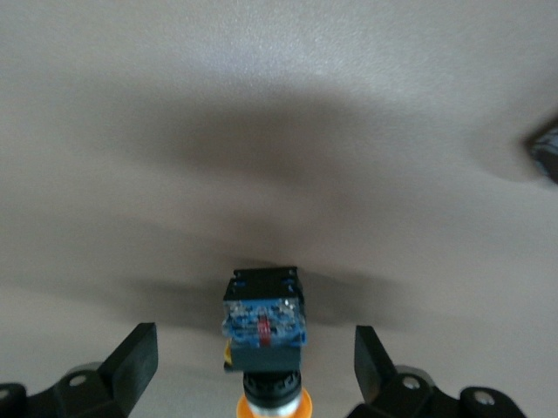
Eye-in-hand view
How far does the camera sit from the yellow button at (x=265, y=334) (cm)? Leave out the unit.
14.9
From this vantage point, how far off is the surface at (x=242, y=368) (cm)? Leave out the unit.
15.5
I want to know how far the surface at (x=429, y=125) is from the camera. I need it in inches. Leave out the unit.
5.7
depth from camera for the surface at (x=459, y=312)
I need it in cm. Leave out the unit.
17.3
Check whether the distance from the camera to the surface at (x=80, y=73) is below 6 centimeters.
No
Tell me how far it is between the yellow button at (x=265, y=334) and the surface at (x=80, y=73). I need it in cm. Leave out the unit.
13.8
